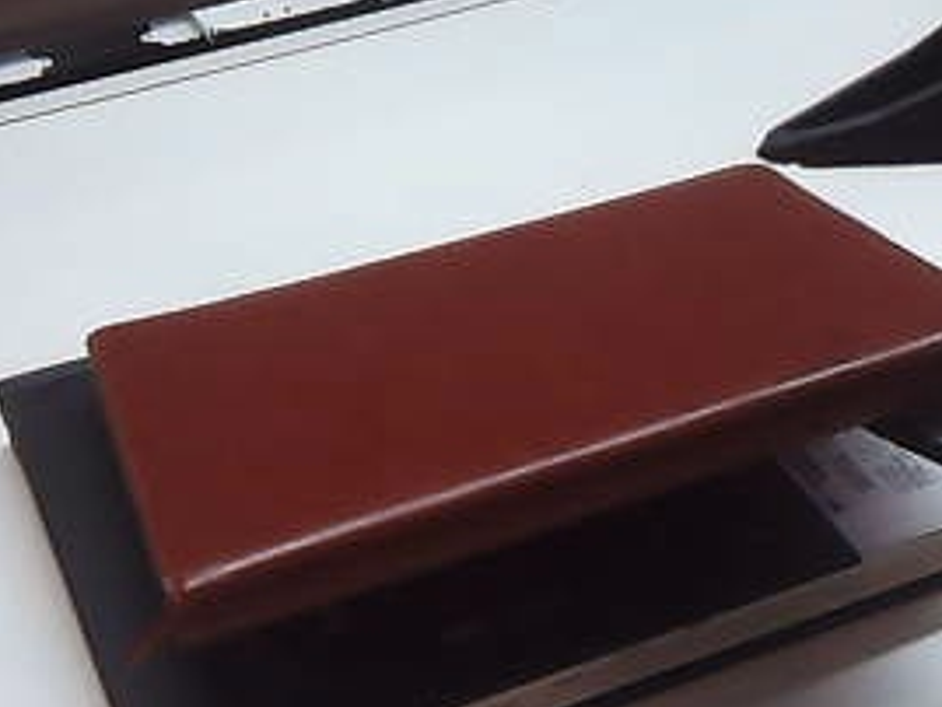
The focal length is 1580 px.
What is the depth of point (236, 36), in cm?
67.9
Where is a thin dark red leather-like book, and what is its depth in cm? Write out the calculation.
Position in the image: (337, 435)
Opposite edges: (131, 489), (939, 271)
Apparent size = √((939 − 131)² + (489 − 271)²) = 837 px
True size ≈ 23.4 cm
Depth = focal length × true size / apparent size = 1580 × 23.4 / 837 = 44.2 cm
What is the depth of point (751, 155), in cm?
61.1
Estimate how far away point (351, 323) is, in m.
0.45
